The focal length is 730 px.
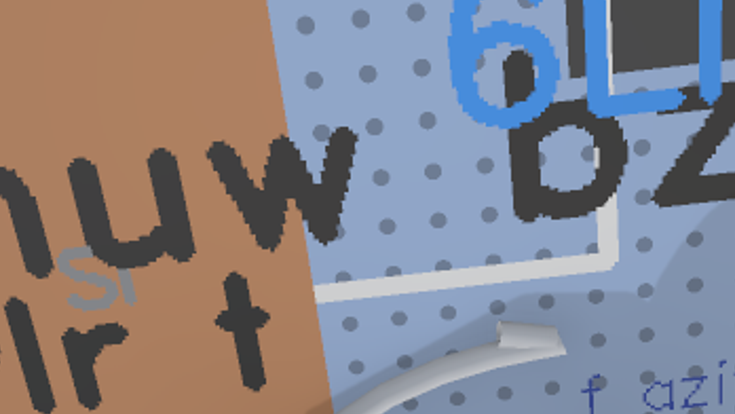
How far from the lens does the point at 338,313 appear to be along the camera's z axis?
0.453 ft

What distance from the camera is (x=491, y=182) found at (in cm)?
12.9

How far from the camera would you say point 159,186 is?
0.131m

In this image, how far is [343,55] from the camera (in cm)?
12.3

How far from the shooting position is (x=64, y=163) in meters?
0.130

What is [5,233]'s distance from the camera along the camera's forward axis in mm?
135

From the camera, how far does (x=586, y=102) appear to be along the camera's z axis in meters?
0.124

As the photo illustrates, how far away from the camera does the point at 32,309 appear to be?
0.457 ft
